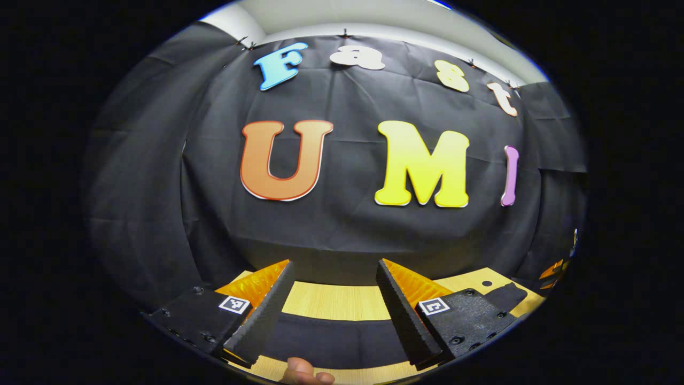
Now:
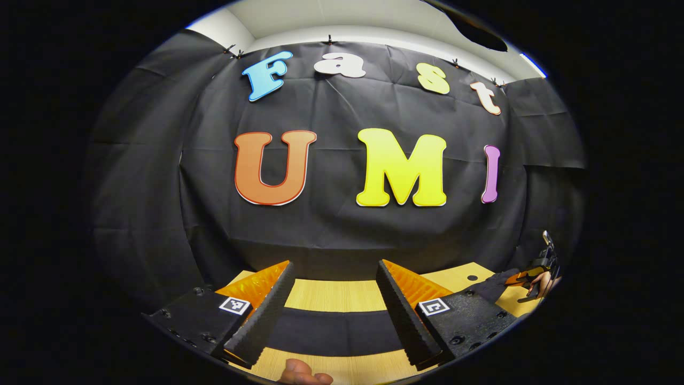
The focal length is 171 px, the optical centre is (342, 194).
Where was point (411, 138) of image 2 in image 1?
[434, 133]
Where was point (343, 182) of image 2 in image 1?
[360, 177]
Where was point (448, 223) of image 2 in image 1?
[468, 226]
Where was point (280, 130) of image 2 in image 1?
[293, 120]
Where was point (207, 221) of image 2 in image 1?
[208, 216]
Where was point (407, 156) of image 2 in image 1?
[430, 152]
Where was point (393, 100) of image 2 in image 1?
[413, 94]
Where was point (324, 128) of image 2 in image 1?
[340, 119]
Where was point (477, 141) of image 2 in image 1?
[498, 141]
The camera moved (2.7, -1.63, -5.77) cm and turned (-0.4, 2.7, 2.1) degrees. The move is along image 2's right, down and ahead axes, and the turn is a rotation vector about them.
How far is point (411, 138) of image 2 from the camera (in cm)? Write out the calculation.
Same point in image 1: (434, 133)
Lens distortion: too large to triangulate
Estimated depth ≈ 58.3 cm
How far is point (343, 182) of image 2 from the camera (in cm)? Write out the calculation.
Same point in image 1: (360, 177)
Lens distortion: small
With the camera's turn undone = (360, 177) rotated by (0.4, -2.7, -2.1) degrees = (351, 175)
Parallax in x = 351 − 343 = 8 px, too small to triangulate
Estimated depth ≈ 56.7 cm
